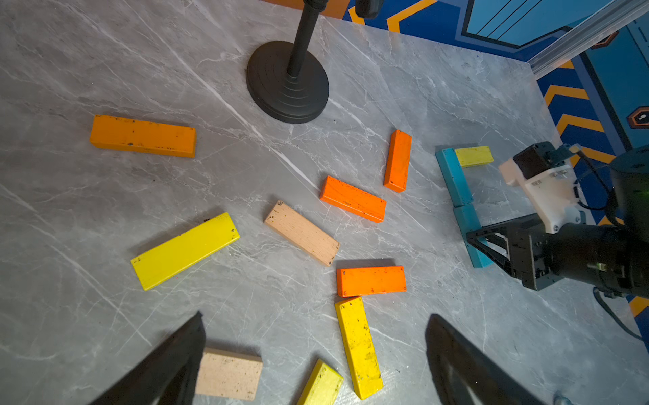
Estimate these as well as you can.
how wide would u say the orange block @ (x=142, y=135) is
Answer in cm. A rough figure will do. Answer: I'd estimate 3 centimeters.
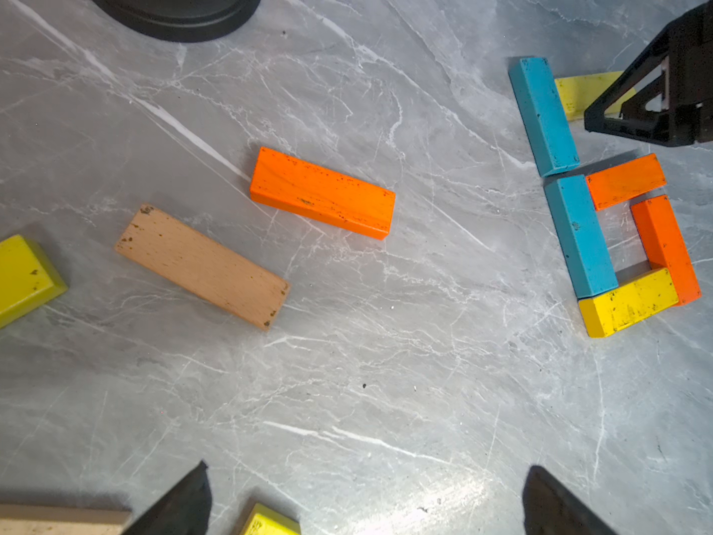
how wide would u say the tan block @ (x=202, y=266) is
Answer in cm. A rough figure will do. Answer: I'd estimate 3 centimeters.
